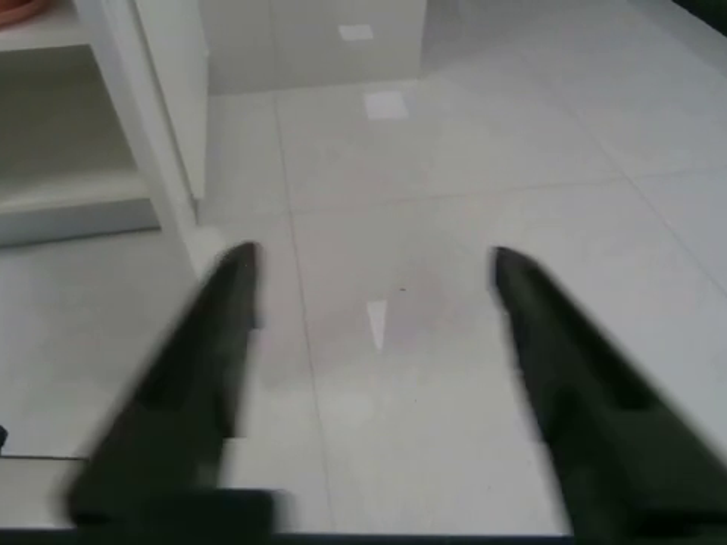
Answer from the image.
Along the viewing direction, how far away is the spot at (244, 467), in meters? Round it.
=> 0.70
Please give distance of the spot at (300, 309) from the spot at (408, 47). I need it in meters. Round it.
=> 0.88
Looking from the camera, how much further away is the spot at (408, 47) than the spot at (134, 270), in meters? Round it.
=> 0.44
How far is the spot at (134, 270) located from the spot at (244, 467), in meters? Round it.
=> 0.46
